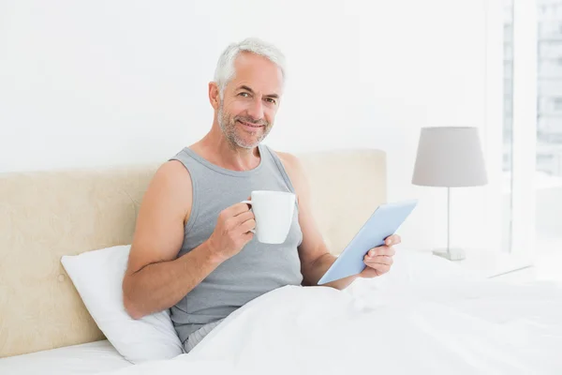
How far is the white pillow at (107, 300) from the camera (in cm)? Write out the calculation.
Edges: (92, 250), (155, 360)
Actual size ≈ 31.4 cm
Size in the image = √((155 − 92)² + (360 − 250)²) = 127 px
Focal length ≈ 700 px
Distance = focal length × actual size / size in the image = 700 × 31.4 / 127 = 173.1 cm
